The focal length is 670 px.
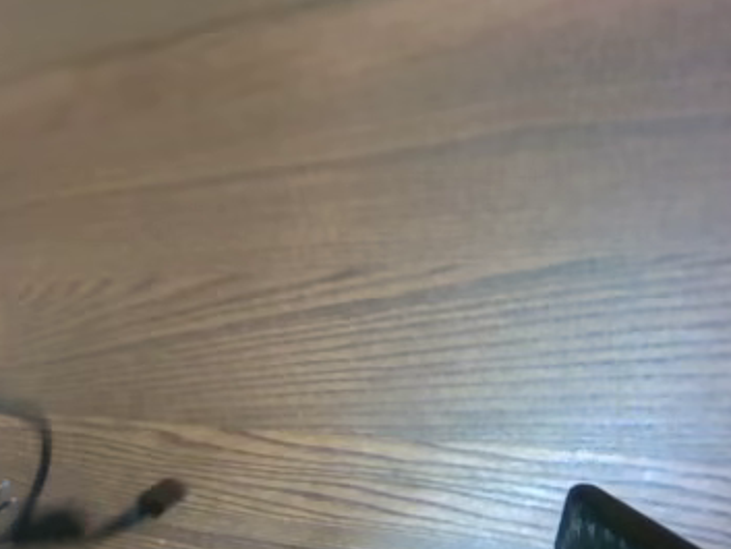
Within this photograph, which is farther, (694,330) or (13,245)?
(13,245)

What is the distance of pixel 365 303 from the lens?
1.588 feet

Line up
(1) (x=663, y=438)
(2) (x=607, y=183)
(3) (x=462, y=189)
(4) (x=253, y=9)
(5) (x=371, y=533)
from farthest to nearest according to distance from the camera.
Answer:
1. (4) (x=253, y=9)
2. (3) (x=462, y=189)
3. (2) (x=607, y=183)
4. (5) (x=371, y=533)
5. (1) (x=663, y=438)

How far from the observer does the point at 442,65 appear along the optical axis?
1.740ft

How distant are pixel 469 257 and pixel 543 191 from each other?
0.216 feet

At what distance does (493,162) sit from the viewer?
0.488 m

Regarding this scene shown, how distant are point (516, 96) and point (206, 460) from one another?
347 millimetres

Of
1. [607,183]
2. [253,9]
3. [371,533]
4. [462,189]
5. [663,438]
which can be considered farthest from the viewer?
[253,9]

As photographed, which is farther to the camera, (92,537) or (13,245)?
(13,245)

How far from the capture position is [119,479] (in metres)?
0.501

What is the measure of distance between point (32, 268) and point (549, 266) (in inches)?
18.25

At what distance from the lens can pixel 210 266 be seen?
1.772 ft

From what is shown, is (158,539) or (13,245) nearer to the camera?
(158,539)

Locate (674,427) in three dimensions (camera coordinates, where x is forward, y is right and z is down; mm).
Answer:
(397, 170, 85)

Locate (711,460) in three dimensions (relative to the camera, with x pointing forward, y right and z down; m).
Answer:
(0.387, 0.184, 0.100)

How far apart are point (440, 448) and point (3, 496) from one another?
0.372 meters

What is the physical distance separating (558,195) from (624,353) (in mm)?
112

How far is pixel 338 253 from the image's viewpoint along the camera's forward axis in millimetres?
504

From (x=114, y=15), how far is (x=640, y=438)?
571 mm

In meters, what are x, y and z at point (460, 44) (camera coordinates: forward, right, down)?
(0.531, 0.072, -0.178)

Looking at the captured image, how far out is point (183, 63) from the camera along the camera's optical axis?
0.631 metres

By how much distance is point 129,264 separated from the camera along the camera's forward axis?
56.9cm

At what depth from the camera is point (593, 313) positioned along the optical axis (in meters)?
0.432
